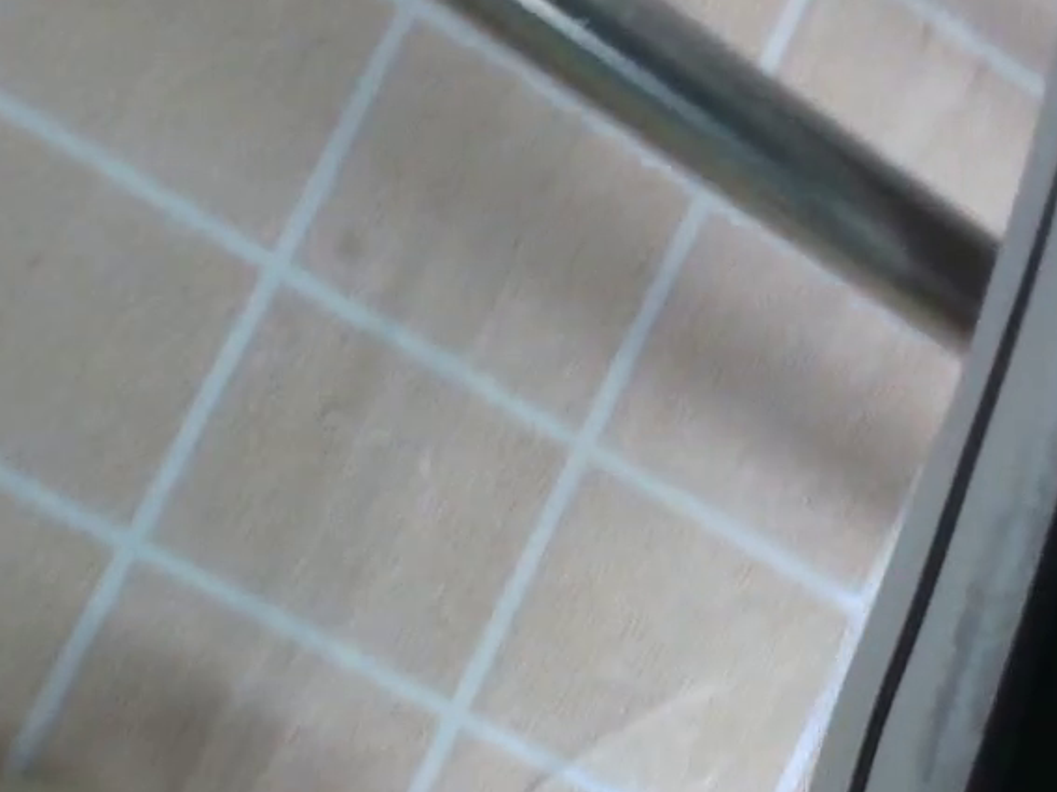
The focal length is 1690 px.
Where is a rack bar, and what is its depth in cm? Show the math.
Pixel: (696, 94)
Opposite edges: (644, 142), (718, 37)
Size in pixels = sqrt((718 - 644)**2 + (142 - 37)**2) = 128 px
Real size ~ 1.2 cm
Depth = focal length * real size / size in pixels = 1690 * 1.2 / 128 = 15.8 cm
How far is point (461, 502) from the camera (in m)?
0.22
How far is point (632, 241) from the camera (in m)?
0.23
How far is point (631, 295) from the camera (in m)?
0.23
